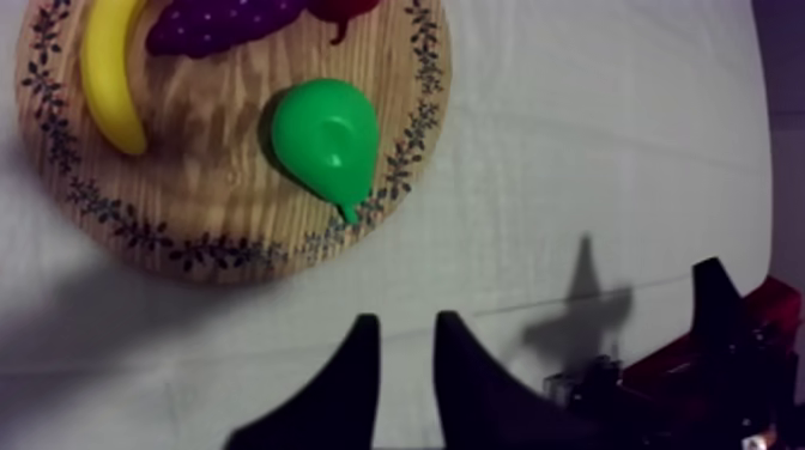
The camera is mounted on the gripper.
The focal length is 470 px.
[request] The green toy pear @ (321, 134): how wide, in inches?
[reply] About 3 in, judging by the image.
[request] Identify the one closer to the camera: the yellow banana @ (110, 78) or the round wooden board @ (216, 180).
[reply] The yellow banana is closer.
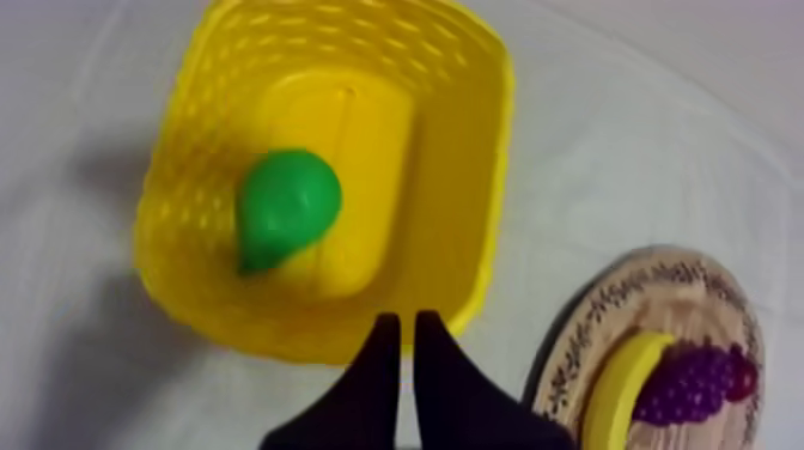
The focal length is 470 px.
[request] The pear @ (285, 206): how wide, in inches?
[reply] About 3 in, judging by the image.
